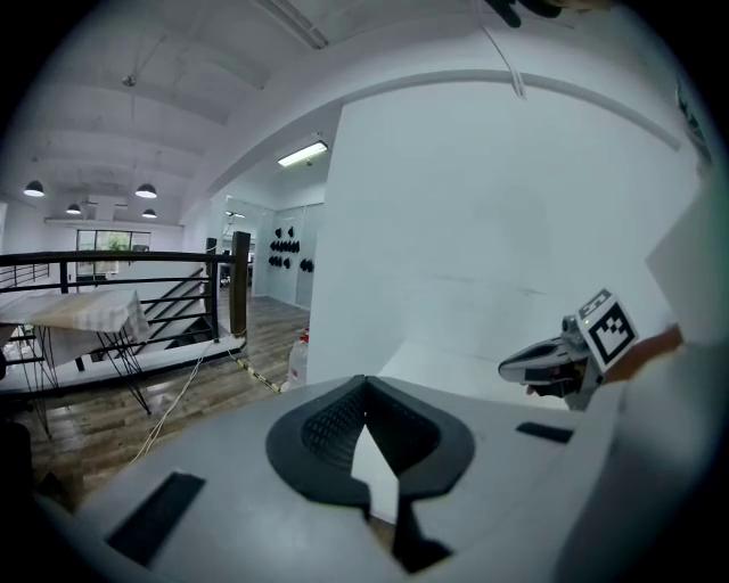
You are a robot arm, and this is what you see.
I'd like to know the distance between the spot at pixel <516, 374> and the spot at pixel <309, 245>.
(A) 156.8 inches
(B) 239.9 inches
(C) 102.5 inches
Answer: (A) 156.8 inches
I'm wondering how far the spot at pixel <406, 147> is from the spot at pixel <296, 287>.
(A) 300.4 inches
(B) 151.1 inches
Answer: (B) 151.1 inches
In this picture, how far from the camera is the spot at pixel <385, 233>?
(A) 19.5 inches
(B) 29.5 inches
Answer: (B) 29.5 inches
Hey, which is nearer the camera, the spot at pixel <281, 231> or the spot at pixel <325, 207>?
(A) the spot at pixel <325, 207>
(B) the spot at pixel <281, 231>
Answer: (A) the spot at pixel <325, 207>
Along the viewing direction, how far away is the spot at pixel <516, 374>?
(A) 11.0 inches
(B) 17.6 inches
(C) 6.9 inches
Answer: (C) 6.9 inches
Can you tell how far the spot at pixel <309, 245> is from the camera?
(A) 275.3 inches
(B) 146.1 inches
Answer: (B) 146.1 inches
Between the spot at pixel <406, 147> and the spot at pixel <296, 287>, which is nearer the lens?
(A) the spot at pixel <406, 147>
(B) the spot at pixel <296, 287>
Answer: (A) the spot at pixel <406, 147>
